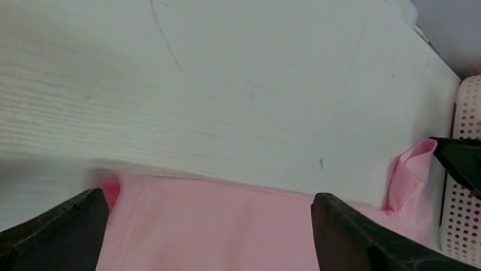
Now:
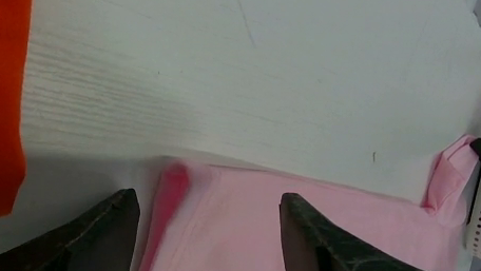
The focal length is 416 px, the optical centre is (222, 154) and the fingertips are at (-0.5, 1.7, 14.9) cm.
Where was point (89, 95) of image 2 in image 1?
[25, 119]
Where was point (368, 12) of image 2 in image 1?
[297, 33]
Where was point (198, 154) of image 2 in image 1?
[131, 166]
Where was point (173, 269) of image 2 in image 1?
[117, 270]
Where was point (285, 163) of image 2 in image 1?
[224, 172]
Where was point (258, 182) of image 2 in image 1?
[198, 190]
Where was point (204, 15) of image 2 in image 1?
[128, 46]
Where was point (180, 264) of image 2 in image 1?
[124, 265]
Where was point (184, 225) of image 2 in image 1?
[122, 229]
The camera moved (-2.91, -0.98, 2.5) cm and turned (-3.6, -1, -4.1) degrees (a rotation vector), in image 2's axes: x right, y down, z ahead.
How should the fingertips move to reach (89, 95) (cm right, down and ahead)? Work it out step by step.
Same point in image 1: (25, 119)
Lens distortion: small
Corrected for the turn = (25, 119) rotated by (3.6, 1, 4.1) degrees = (36, 79)
Disparity in x = 36 - 89 = -53 px
Pixels from centre = 36 - 222 = -186 px
Depth = (focal length · move right - pixels from centre · move ahead) / disparity = (416 · (-2.91) - (-186) · 2.5) / (-53) = (-1210.56 - (-465)) / (-53) = -745.56 / (-53) = 14.1 cm
Right of the camera = (x - centre x) · depth / focal length = (89 - 222) · 14.1 / 416 = -4.5 cm
Down from the camera = (y - centre y) · depth / focal length = (95 - 154) · 14.1 / 416 = -2.0 cm
Offset = (right, down, depth) - fingertips = (-4.5, -2.0, 14.1) - (-0.5, 1.7, 14.9) = (-4.0, -3.7, -0.8) cm
Between the fingers? no
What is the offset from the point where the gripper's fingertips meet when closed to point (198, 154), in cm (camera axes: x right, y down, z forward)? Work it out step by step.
Same point in image 1: (131, 166)
Lens distortion: small
Corrected for the turn = (131, 166) rotated by (3.6, 1, 4.1) degrees = (139, 134)
Disparity in x = 139 - 198 = -59 px
Pixels from centre = 139 - 222 = -83 px
Depth = (focal length · move right - pixels from centre · move ahead) / disparity = (416 · (-2.91) - (-83) · 2.5) / (-59) = (-1210.56 - (-207.5)) / (-59) = -1003.06 / (-59) = 17.0 cm
Right of the camera = (x - centre x) · depth / focal length = (198 - 222) · 17.0 / 416 = -1.0 cm
Down from the camera = (y - centre y) · depth / focal length = (154 - 154) · 17.0 / 416 = 0.0 cm
Offset = (right, down, depth) - fingertips = (-1.0, 0.0, 17.0) - (-0.5, 1.7, 14.9) = (-0.5, -1.7, 2.1) cm
Between the fingers? no
